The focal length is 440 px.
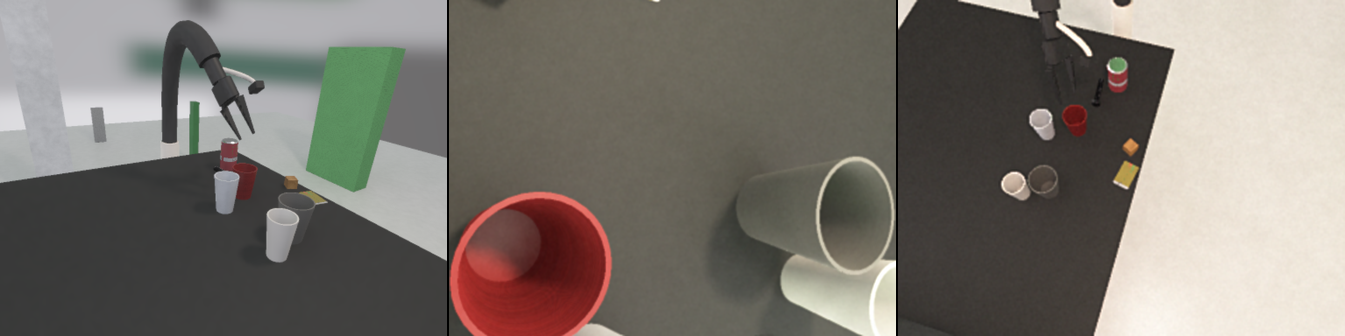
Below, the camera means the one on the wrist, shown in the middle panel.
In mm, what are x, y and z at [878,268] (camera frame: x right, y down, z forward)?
(163, 79, 353)

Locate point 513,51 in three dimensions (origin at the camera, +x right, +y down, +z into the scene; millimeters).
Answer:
(-113, -83, 310)

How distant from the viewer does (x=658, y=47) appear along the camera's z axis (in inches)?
14.58

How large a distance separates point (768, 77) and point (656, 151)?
0.477ft

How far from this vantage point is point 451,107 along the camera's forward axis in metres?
0.29

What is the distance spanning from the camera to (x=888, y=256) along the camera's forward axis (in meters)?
0.52

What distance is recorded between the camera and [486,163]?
30.0 cm

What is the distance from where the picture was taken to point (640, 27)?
36.2 cm

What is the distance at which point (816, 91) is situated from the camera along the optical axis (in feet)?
1.53

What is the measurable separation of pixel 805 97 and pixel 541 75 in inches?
10.64

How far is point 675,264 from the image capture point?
0.38 meters

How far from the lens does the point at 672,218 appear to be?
374mm

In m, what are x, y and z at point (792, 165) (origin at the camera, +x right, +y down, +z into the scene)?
(0.121, -0.002, 0.446)

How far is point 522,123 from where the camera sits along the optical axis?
31.3cm
